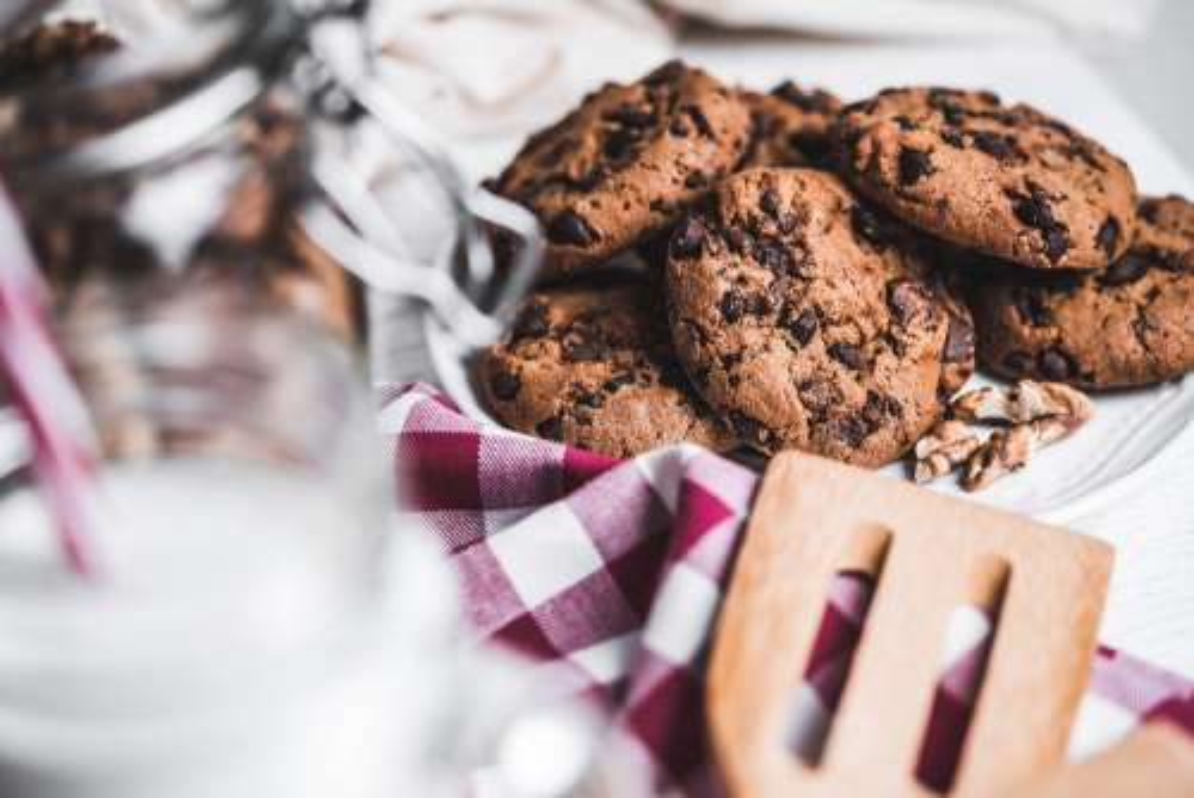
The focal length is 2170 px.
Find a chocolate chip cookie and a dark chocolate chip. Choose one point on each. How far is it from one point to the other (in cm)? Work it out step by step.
Chocolate chip cookie: pixel (989, 175), depth ≈ 47.1 cm
Dark chocolate chip: pixel (1042, 221), depth ≈ 46.8 cm
Offset in the image plane ≈ 1.5 cm
Depth offset = 47.1 - 46.8 = 0.3 cm
Distance = sqrt(offset in the image plane^2 + depth offset^2) = sqrt(1.5^2 + 0.3^2) = 1.5 cm
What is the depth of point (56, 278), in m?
0.364
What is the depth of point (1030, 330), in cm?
49.0
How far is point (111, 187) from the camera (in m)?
0.352
